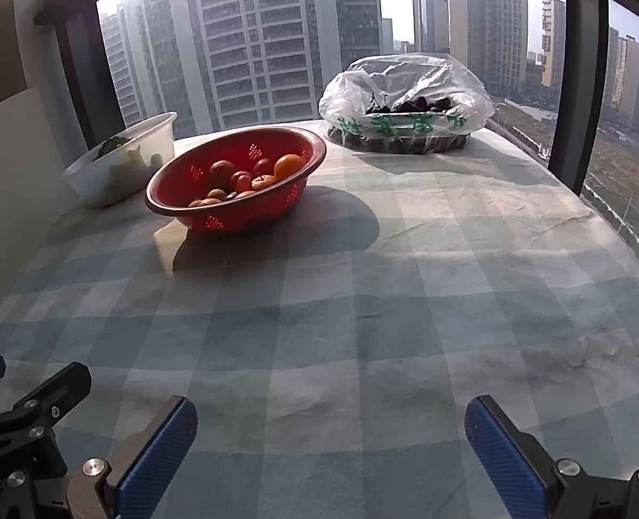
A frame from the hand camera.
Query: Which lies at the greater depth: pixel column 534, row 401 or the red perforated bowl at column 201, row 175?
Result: red perforated bowl at column 201, row 175
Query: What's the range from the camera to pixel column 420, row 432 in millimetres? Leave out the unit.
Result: 148
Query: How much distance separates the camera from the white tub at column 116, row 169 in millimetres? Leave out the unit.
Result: 407
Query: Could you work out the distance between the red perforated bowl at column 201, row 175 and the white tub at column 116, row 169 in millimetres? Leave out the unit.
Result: 155
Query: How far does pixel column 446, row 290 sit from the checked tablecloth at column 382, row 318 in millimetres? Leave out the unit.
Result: 56
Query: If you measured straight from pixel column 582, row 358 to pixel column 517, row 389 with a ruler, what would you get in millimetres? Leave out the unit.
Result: 63
